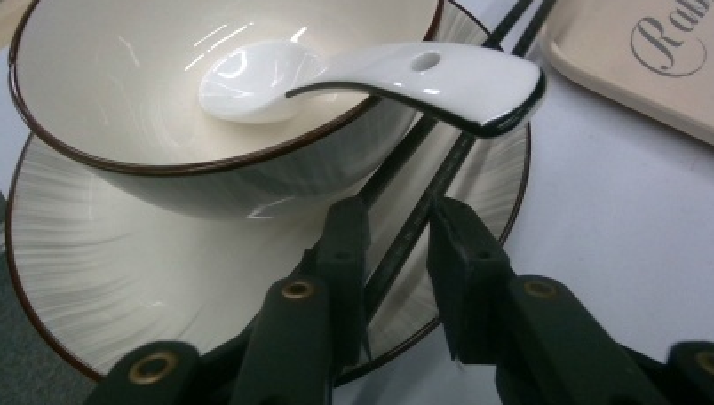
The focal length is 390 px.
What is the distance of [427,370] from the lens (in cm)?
12.3

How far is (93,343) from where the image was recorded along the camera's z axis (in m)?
0.113

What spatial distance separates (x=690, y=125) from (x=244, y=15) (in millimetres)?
172

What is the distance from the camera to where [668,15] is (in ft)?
0.577

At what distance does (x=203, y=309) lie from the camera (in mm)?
132

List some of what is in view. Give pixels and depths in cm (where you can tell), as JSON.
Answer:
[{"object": "chopsticks", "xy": [437, 183]}, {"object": "spoon", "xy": [375, 75], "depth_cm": 7.7}]

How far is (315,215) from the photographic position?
0.480ft

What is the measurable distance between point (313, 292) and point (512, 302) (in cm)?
3.5

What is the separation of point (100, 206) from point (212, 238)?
4.6cm

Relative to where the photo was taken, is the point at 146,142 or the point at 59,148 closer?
the point at 59,148

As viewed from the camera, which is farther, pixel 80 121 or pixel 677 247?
pixel 677 247

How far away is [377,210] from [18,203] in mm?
126

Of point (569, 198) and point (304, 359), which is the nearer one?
point (304, 359)

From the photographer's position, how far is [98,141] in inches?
4.24

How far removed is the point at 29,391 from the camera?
73.4 centimetres

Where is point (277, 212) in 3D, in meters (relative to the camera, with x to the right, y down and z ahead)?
(-0.019, 0.002, 0.095)

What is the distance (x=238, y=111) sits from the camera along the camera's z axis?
139mm

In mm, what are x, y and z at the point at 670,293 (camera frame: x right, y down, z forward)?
(104, 30, 125)
